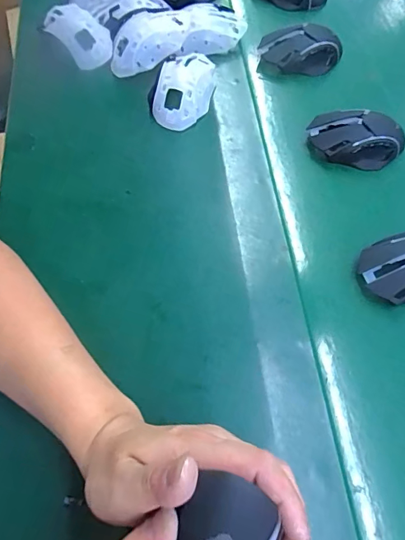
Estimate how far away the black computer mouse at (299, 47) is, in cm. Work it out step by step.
Edge pixels: (257, 50), (342, 50)
Real size ~ 11.1 cm
Apparent size = 342 - 257 = 85 px
Focal length ~ 410 px
Depth = focal length * real size / apparent size = 410 * 11.1 / 85 = 53.5 cm
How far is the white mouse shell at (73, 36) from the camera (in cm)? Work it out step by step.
Edge pixels: (53, 6), (106, 62)
Real size ~ 9.9 cm
Apparent size = sqrt((106 - 53)**2 + (62 - 6)**2) = 77 px
Depth = focal length * real size / apparent size = 410 * 9.9 / 77 = 52.7 cm
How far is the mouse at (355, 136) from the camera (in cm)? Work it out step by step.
Edge pixels: (306, 128), (404, 148)
Real size ~ 11.5 cm
Apparent size = sqrt((404 - 306)**2 + (148 - 128)**2) = 100 px
Depth = focal length * real size / apparent size = 410 * 11.5 / 100 = 47.1 cm
